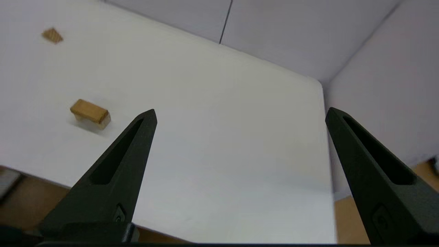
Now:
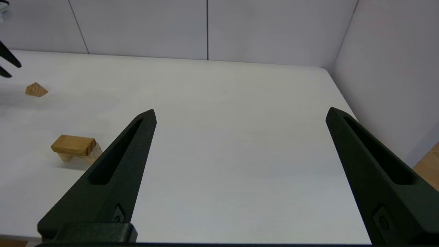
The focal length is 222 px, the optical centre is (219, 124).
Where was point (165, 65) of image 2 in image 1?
[179, 37]
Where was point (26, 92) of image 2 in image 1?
[43, 36]
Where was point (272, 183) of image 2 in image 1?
[240, 181]
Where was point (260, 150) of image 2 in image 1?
[240, 150]
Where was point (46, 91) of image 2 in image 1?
[61, 39]
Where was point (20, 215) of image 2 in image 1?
[43, 161]
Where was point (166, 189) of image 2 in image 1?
[158, 166]
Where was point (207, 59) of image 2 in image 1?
[219, 43]
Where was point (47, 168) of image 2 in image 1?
[63, 124]
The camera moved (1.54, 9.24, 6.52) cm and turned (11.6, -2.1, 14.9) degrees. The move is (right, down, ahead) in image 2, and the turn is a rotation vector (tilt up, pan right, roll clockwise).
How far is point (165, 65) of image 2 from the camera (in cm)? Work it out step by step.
Match in image 1: (179, 37)
Lens distortion: small
Corrected for the turn = (179, 37) rotated by (-11.6, 2.1, -14.9) degrees = (175, 97)
Parallax in y = 97 − 65 = 32 px
Pixels from centre = 97 − 124 = -27 px
Depth = (focal length × move down − pixels from centre × move ahead) / parallax = (222 × 9.24 − (-27) × 6.52) / 32 = (2051.28 − (-176.04)) / 32 = 2227.32 / 32 = 69.6 cm
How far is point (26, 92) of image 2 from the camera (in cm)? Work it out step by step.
Match in image 1: (43, 36)
Lens distortion: small
Corrected for the turn = (43, 36) rotated by (-11.6, 2.1, -14.9) degrees = (52, 129)
Parallax in y = 129 − 92 = 37 px
Pixels from centre = 129 − 124 = 5 px
Depth = (focal length × move down − pixels from centre × move ahead) / parallax = (222 × 9.24 − 5 × 6.52) / 37 = (2051.28 − 32.6) / 37 = 2018.68 / 37 = 54.6 cm
